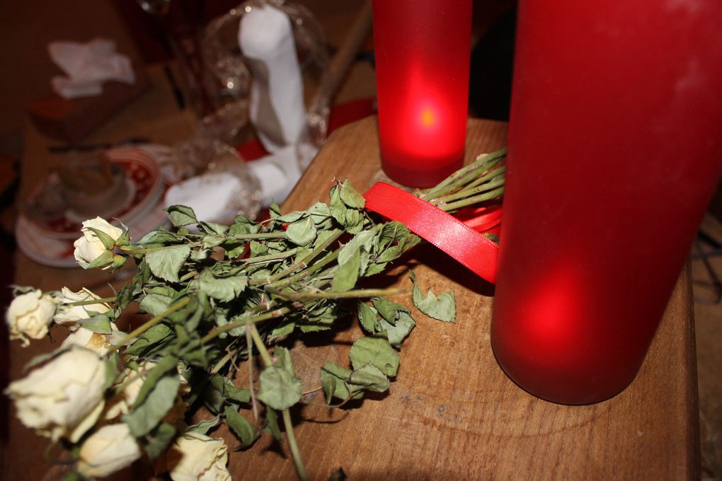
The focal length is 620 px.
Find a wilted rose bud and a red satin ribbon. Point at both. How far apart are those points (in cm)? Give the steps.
Wilted rose bud: at (61, 395), depth ≈ 28.4 cm
Red satin ribbon: at (443, 226), depth ≈ 42.6 cm
Difference across the image ≈ 20.9 cm
Depth difference = 42.6 - 28.4 = 14.2 cm
Straight-line distance = sqrt(difference across the image^2 + depth difference^2) = sqrt(20.9^2 + 14.2^2) = 25.3 cm
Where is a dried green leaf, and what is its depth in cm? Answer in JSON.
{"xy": [153, 405], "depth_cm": 31.5}
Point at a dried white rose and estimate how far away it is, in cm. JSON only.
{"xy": [91, 339], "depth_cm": 37.0}
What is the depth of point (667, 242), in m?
0.292
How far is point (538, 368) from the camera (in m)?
0.377
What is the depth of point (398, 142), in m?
0.533
